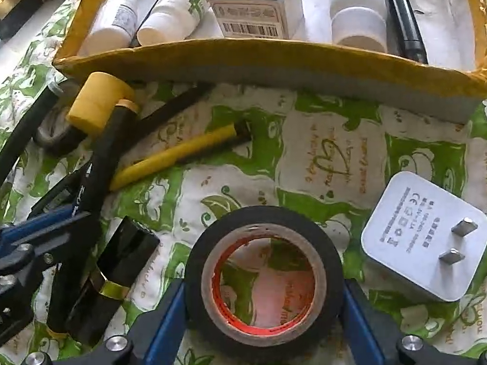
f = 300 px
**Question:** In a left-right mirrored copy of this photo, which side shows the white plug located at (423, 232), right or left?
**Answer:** left

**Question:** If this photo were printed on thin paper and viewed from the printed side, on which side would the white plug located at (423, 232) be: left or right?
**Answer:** right

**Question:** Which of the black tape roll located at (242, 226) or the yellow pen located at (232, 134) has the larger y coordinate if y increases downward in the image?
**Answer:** the black tape roll

